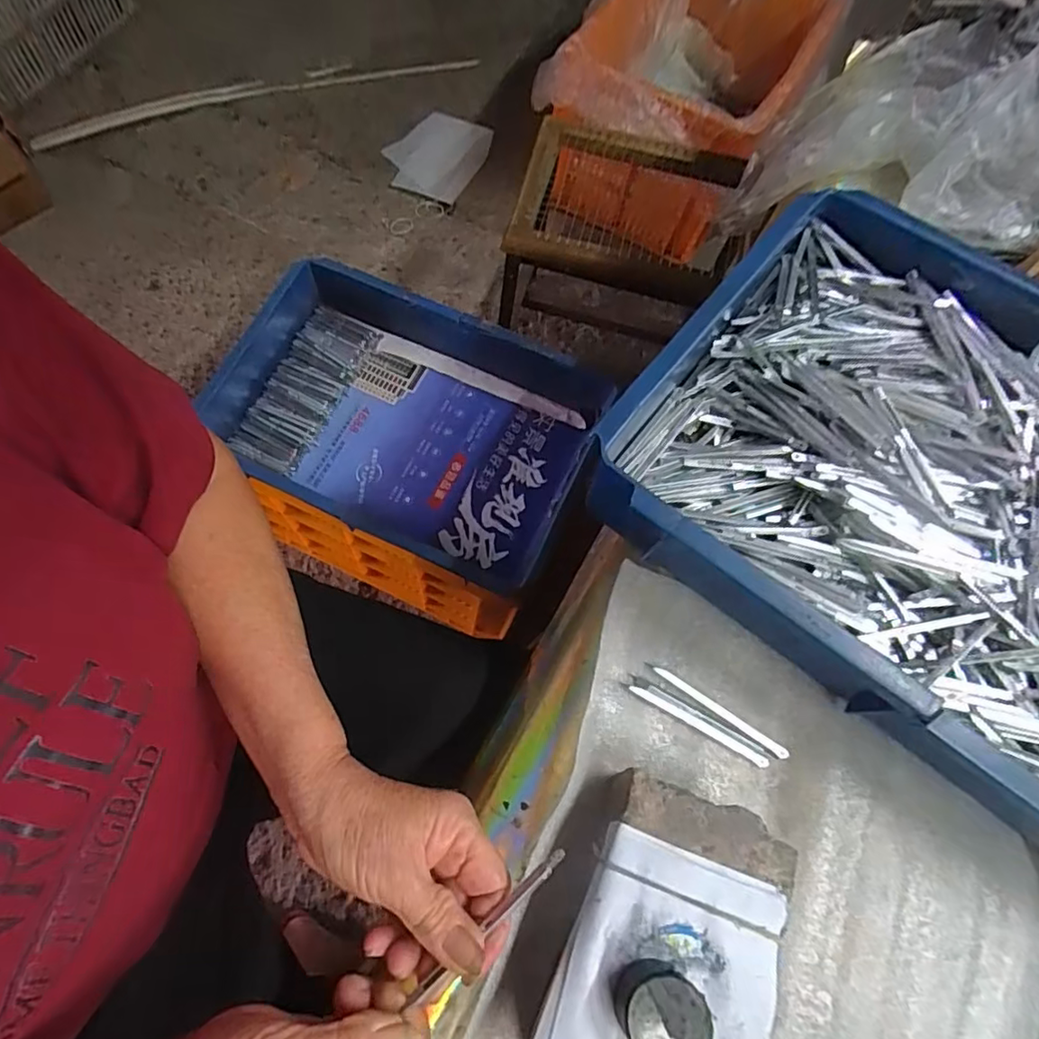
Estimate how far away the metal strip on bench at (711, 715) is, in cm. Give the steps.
Opposite edges: (651, 674), (789, 754)
Real size ≈ 9.9 cm
Size in pixels = √((789 − 651)² + (754 − 674)²) = 160 px
Focal length ≈ 580 px
Distance = focal length × real size ÷ size in pixels = 580 × 9.9 ÷ 160 = 35.9 cm
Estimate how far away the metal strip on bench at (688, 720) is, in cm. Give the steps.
Opposite edges: (628, 683), (768, 766)
Real size ≈ 9.9 cm
Size in pixels = √((768 − 628)² + (766 − 683)²) = 163 px
Distance = focal length × real size ÷ size in pixels = 580 × 9.9 ÷ 163 = 35.2 cm
